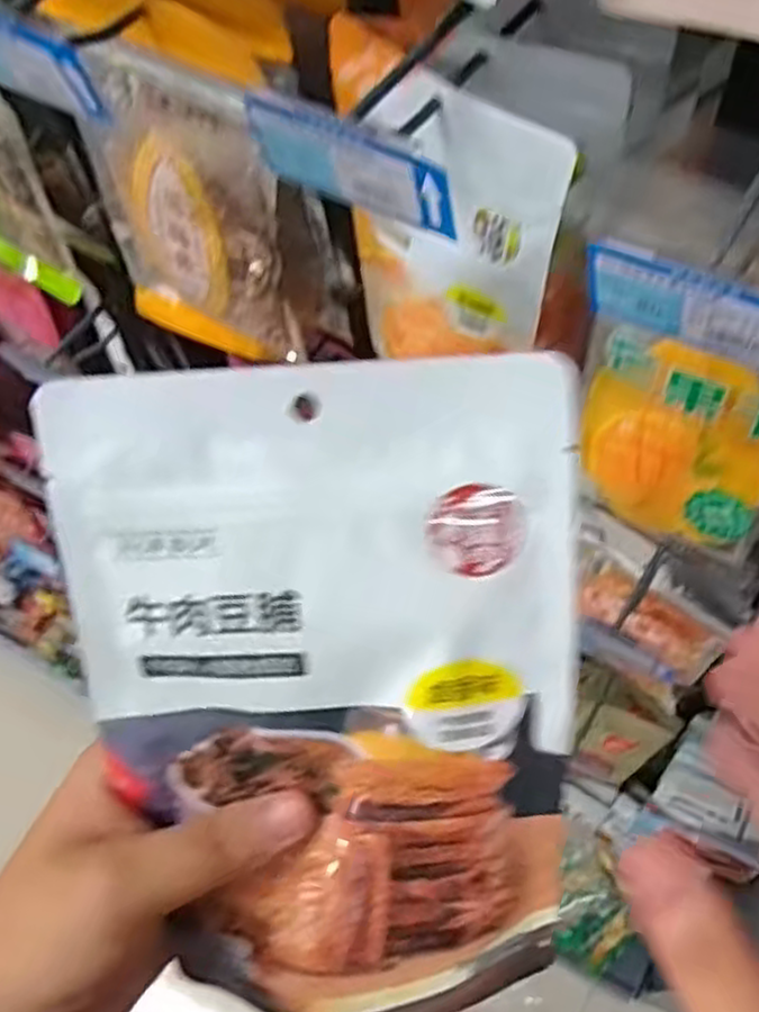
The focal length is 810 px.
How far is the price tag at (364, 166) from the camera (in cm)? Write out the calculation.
Opposite edges: (248, 124), (450, 203)
Physical size ≈ 9.3 cm
Size in the image = √((450 − 248)² + (203 − 124)²) = 217 px
Distance = focal length × physical size / size in the image = 810 × 9.3 / 217 = 34.7 cm
